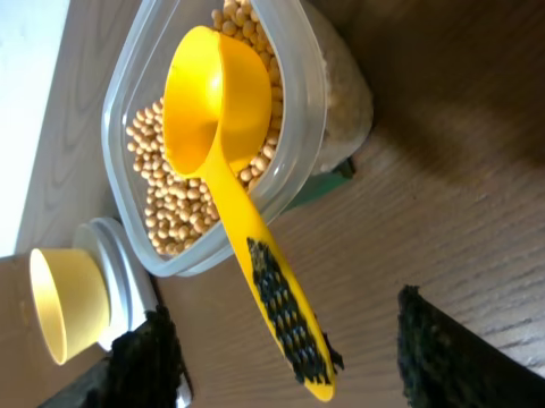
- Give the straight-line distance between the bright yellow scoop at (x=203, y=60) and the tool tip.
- approximately 0.129 m
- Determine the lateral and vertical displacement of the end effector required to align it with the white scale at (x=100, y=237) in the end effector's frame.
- left by 0.179 m, down by 0.117 m
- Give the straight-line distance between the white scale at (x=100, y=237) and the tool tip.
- approximately 0.330 m
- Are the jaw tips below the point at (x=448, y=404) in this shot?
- no
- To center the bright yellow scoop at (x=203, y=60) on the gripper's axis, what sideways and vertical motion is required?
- left by 0.033 m, up by 0.060 m
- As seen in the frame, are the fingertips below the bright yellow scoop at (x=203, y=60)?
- yes
